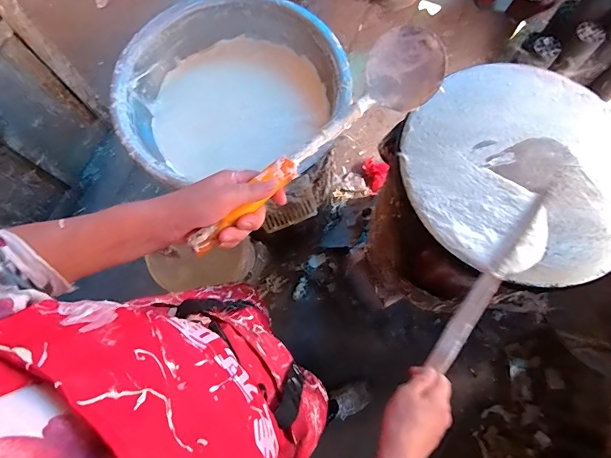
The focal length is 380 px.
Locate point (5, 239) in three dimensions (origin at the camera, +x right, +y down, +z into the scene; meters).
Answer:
(-0.269, 0.010, 0.343)

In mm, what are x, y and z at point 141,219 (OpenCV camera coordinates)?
(-160, -9, 373)

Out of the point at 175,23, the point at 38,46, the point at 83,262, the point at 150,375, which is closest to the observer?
the point at 150,375

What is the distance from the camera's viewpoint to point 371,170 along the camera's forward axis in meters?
1.453

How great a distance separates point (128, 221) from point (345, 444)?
1.177 metres

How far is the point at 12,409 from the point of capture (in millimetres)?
185

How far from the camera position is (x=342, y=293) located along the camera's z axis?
1.353 metres

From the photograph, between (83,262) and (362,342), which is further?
(362,342)

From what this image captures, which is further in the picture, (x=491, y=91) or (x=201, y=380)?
(x=491, y=91)

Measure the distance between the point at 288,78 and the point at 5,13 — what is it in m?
0.866

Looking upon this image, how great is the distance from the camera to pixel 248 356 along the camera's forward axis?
1.521ft

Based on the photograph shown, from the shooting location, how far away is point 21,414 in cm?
18.6

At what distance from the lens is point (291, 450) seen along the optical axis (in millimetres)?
451

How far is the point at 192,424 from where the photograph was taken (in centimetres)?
26.4

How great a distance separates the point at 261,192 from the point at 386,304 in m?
0.698

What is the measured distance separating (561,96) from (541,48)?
3.603 feet

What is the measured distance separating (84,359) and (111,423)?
0.048 m

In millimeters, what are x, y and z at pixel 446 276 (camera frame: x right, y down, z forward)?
(234, 80, 637)

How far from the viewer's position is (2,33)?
109.3cm

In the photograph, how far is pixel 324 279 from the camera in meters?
1.375

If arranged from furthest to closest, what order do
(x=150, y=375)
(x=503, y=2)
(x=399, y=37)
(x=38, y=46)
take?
(x=503, y=2) > (x=38, y=46) > (x=399, y=37) > (x=150, y=375)

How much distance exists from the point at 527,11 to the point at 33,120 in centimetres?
200.8

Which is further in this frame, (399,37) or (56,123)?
(56,123)
